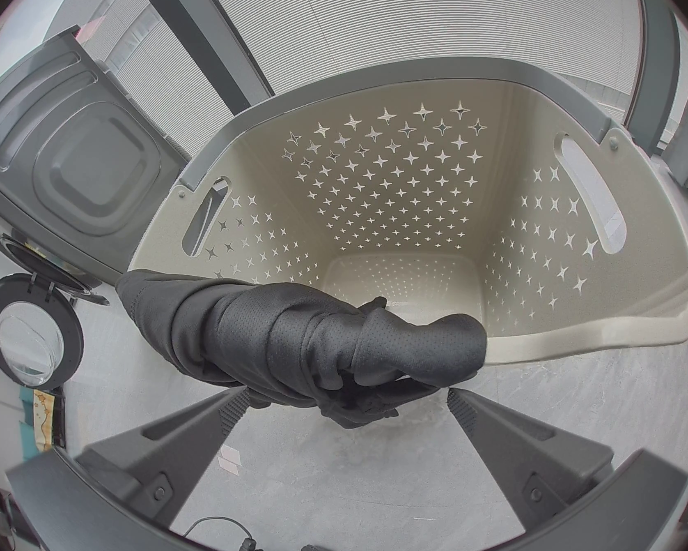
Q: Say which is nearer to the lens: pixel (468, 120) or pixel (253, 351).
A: Pixel (253, 351)
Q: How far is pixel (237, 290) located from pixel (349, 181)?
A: 24.5 cm
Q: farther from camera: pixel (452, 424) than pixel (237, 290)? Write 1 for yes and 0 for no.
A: 1
